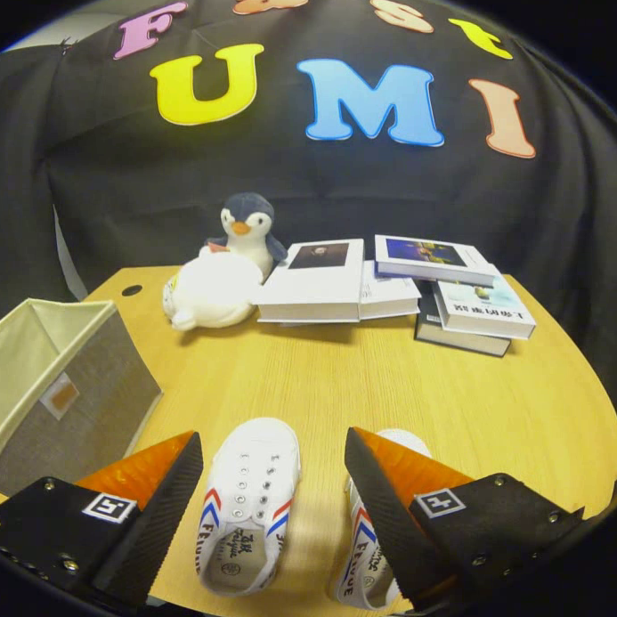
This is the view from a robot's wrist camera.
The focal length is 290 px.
If the white plush toy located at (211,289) gets towed away from the middle of the image, which side goes last, left or right? Answer in JSON. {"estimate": "right"}
Which way should the gripper drift, right or left, to bump into the storage box located at (36,409)? Answer in JSON. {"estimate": "left"}
